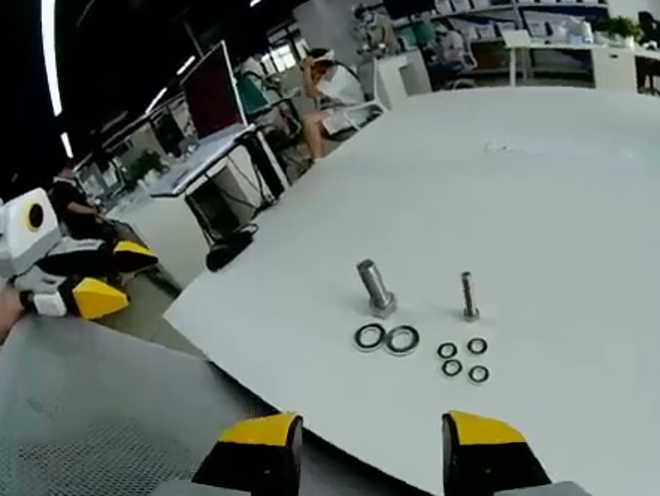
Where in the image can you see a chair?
(96,442)

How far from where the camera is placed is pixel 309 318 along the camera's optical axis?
38.9 cm

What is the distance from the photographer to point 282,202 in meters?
0.730

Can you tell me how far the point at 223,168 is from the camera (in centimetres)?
226.1

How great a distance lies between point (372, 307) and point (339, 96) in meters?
2.337

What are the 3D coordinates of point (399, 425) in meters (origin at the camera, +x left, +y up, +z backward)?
(-0.058, -0.152, -0.237)

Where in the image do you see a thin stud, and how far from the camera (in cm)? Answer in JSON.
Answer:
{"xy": [469, 295], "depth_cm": 27.3}

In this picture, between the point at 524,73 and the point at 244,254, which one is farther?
the point at 524,73

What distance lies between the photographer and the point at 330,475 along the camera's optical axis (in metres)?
0.225

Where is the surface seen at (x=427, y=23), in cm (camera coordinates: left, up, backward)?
(-130.0, 332.3, -357.7)

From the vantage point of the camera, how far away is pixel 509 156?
513 millimetres

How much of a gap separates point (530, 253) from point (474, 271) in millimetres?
76

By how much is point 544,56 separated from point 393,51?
2256mm

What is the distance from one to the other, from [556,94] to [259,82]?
1870 mm

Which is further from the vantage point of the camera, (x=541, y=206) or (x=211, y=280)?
(x=211, y=280)

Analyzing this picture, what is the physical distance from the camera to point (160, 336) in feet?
6.326

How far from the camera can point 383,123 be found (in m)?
0.958

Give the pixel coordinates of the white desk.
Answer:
(633, 217)

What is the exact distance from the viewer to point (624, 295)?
21.7 centimetres

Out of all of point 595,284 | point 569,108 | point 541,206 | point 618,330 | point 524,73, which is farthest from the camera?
point 524,73

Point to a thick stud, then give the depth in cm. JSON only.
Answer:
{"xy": [375, 287], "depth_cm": 32.4}
